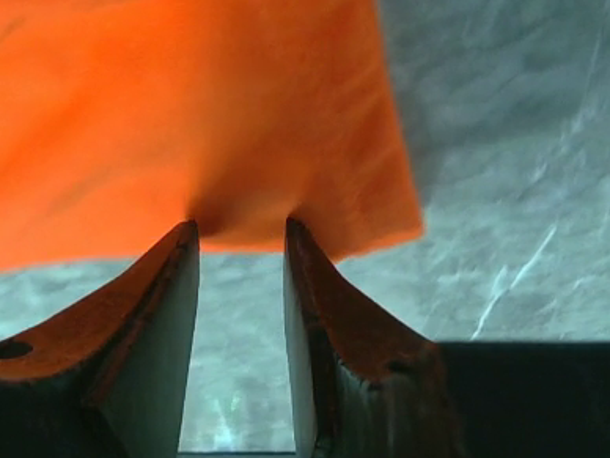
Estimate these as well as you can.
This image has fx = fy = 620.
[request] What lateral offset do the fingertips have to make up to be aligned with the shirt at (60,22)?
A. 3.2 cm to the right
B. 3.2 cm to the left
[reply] B. 3.2 cm to the left
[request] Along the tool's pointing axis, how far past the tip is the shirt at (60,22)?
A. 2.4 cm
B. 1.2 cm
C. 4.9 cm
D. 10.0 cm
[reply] B. 1.2 cm
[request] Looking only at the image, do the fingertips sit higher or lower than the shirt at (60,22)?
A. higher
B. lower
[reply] B. lower
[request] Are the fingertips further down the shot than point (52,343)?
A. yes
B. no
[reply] B. no
